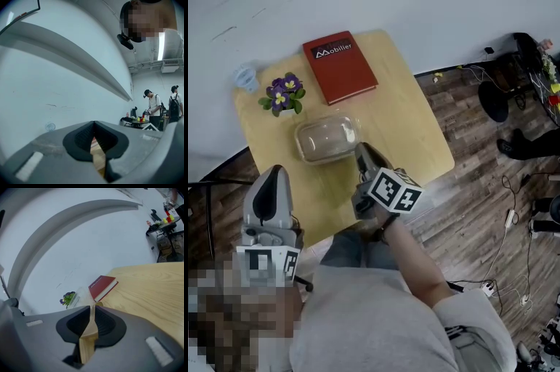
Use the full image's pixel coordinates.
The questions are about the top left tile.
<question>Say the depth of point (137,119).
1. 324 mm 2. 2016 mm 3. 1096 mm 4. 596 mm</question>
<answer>3. 1096 mm</answer>
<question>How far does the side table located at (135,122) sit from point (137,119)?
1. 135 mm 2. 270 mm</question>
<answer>2. 270 mm</answer>
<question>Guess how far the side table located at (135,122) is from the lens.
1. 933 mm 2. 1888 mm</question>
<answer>1. 933 mm</answer>
